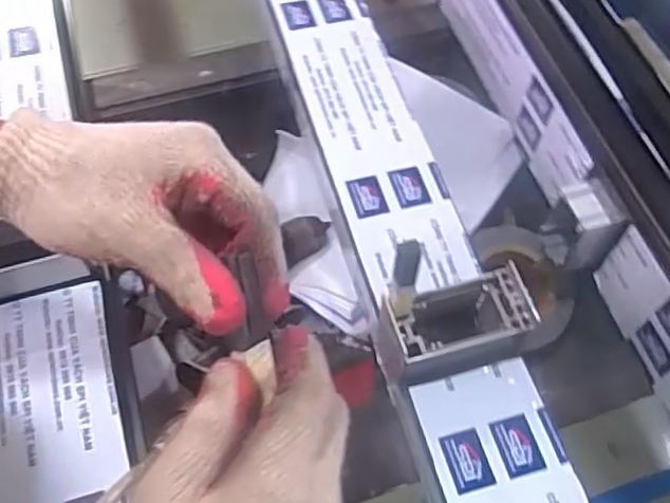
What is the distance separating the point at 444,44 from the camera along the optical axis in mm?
839

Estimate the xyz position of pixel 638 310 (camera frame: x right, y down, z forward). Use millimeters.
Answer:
(258, 50, 590)

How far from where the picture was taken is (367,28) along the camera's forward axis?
2.420 feet

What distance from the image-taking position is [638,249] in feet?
1.864

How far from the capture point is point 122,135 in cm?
32.6

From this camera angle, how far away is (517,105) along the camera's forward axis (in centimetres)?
70.4

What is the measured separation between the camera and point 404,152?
0.656 meters

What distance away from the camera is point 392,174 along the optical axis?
2.105ft

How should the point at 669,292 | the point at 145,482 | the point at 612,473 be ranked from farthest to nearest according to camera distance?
the point at 612,473 → the point at 669,292 → the point at 145,482

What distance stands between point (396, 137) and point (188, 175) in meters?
0.369

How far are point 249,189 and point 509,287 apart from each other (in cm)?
27.4

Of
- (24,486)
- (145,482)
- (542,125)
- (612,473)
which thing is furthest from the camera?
(612,473)

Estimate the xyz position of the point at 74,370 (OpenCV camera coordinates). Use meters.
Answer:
(-0.203, 0.093, 0.541)

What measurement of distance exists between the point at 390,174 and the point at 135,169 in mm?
353

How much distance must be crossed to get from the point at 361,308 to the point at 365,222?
89mm

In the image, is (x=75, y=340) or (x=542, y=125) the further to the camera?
(x=542, y=125)

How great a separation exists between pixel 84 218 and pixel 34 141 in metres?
0.045

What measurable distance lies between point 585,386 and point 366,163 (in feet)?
0.912

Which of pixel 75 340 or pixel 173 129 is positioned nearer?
pixel 173 129

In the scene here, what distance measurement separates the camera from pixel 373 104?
685 millimetres

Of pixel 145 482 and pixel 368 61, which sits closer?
pixel 145 482

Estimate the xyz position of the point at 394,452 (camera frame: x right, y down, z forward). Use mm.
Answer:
(50, 168, 580)

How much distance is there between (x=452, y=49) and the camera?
2.747 ft
